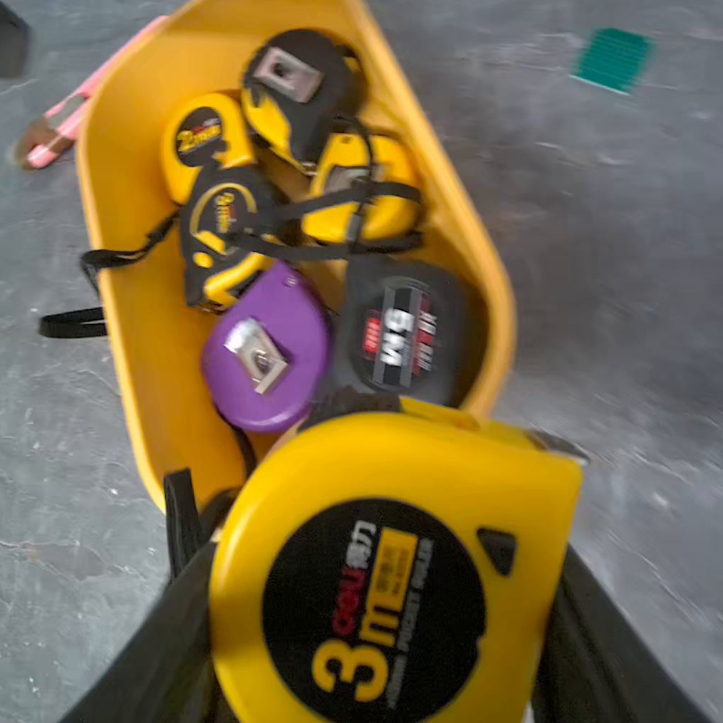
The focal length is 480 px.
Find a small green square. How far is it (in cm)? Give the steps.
Location: (611, 64)
Edge pixels: (600, 85), (626, 31)
Size in pixels = sqrt((626 - 600)^2 + (85 - 31)^2) = 60 px
Physical size: about 3.0 cm
Distance from the camera = focal length * physical size / size in pixels = 480 * 3.0 / 60 = 24.0 cm
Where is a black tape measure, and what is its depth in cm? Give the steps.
Location: (303, 76)
Edge pixels: (264, 139), (335, 42)
Size in pixels = sqrt((335 - 264)^2 + (139 - 42)^2) = 120 px
Physical size: about 6.2 cm
Distance from the camera = focal length * physical size / size in pixels = 480 * 6.2 / 120 = 24.8 cm
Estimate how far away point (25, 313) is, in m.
0.334
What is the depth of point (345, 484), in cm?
8.0
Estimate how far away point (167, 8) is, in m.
0.362
